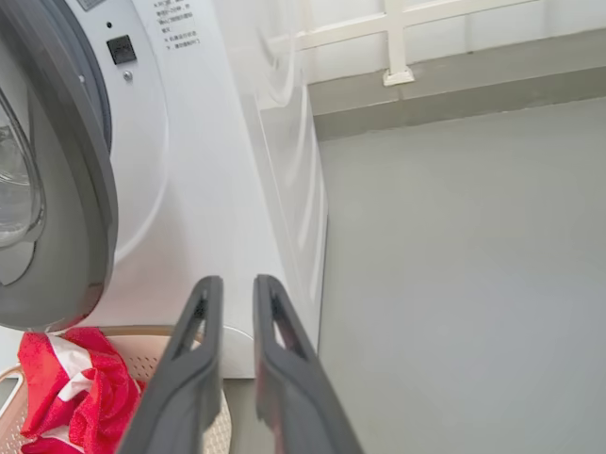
real distance the surface at (218, 257) to the surface at (253, 146) (centimeters): 14.0
real distance the surface at (312, 211) to the surface at (475, 205) (centimeters): 35.3
real distance the surface at (303, 242) to the surface at (586, 254) (centimeters): 45.5
estimated depth of the surface at (586, 254) (centimeters): 78.6
